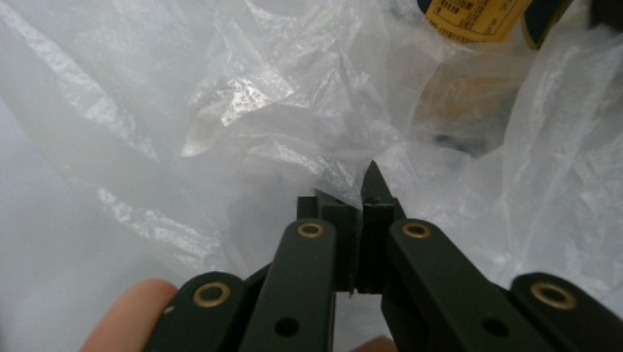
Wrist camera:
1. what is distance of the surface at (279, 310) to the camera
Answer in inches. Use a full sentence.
The estimated depth of the surface at (279, 310) from the camera is 2.0 in.
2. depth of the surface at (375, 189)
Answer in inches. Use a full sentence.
The camera sees the surface at (375, 189) at a depth of 3.6 in.
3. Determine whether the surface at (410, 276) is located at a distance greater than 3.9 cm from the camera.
yes
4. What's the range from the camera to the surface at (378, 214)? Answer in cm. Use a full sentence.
The camera sees the surface at (378, 214) at a depth of 8.3 cm.
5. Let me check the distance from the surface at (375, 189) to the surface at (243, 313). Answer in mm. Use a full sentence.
The straight-line distance between the surface at (375, 189) and the surface at (243, 313) is 50 mm.
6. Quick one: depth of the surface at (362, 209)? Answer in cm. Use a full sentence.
The distance from the camera to the surface at (362, 209) is 8.6 cm.
